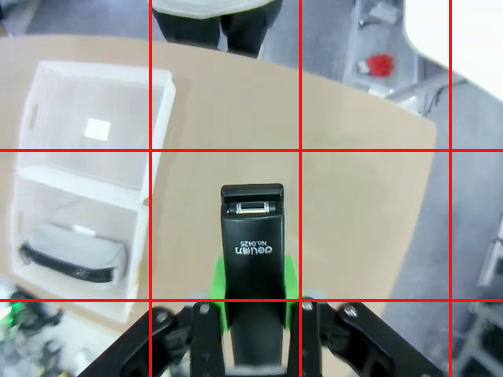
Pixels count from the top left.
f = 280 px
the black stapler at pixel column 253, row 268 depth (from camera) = 5.1 inches.
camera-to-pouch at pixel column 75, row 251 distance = 18.1 inches.
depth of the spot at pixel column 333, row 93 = 18.5 inches.
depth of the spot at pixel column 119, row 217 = 19.2 inches.
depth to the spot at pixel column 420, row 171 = 19.1 inches.
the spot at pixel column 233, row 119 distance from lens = 18.6 inches.
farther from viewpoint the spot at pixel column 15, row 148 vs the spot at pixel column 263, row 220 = The spot at pixel column 15, row 148.
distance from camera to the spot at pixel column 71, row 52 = 17.9 inches.
